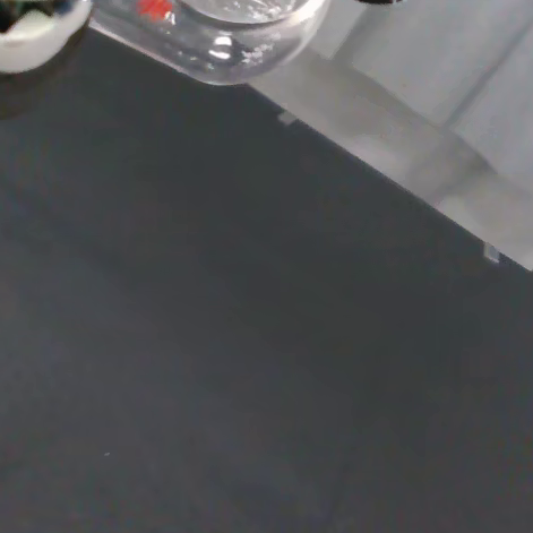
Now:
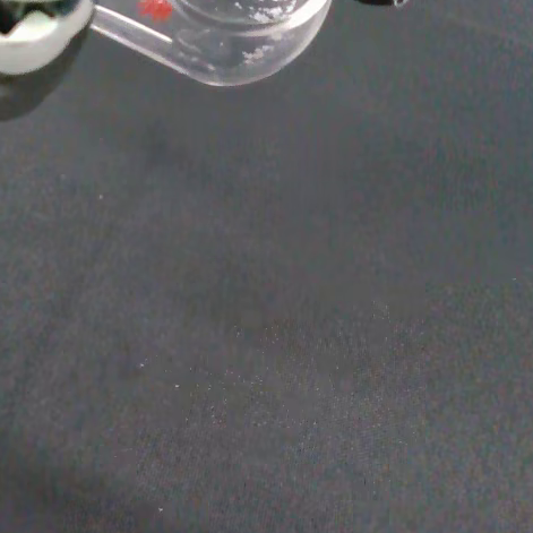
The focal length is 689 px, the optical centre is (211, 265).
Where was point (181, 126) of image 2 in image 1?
[353, 487]
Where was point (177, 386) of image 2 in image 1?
out of view
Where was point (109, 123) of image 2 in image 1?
[316, 479]
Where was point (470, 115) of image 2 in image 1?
[519, 507]
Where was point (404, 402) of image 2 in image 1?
out of view
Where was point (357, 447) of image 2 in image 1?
out of view
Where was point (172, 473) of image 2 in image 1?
out of view
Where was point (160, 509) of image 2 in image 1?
out of view
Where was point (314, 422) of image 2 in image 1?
out of view
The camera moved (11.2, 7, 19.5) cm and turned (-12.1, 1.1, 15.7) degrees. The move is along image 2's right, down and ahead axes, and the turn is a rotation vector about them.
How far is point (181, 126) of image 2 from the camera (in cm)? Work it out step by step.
Match in image 1: (353, 487)
Lens distortion: small
With the camera's turn undone = (353, 487) rotated by (12.1, -1.1, -15.7) degrees = (367, 293)
Shift in x = 367 - 181 = 186 px
Pixels from centre = 367 - 211 = 156 px
Depth = (focal length × move right - pixels from centre × move ahead) / shift = (689 × 11.2 - 156 × 19.5) / 186 = (7716.8 - 3042) / 186 = 4674.8 / 186 = 25.1 cm
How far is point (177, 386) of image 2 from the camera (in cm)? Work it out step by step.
Match in image 1: out of view, so can't triangulate
Estimated depth ≈ 17.7 cm
